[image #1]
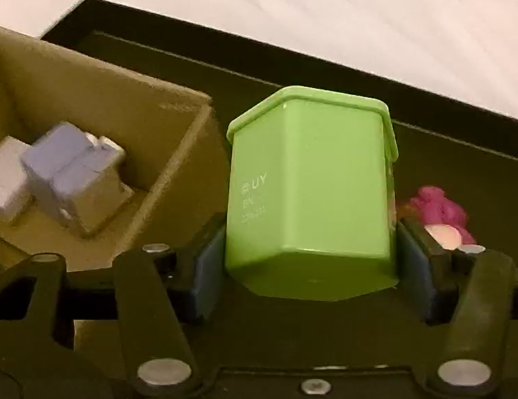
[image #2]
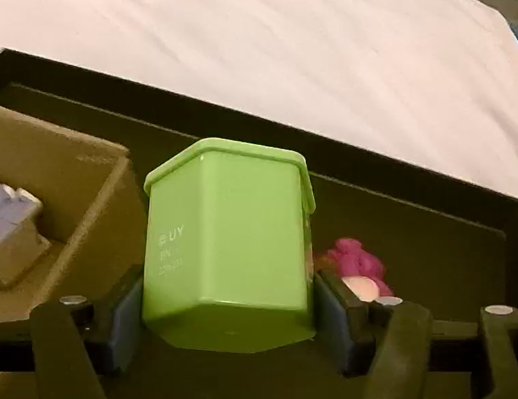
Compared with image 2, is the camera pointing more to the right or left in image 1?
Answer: Left
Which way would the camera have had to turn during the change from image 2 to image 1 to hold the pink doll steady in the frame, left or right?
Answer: Right
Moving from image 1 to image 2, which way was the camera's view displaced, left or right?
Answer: Right
